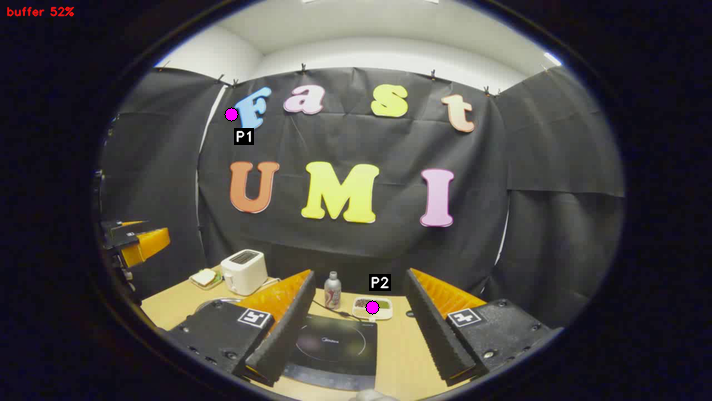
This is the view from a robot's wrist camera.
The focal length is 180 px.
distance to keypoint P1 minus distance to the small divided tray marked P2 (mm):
215
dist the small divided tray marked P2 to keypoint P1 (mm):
1462
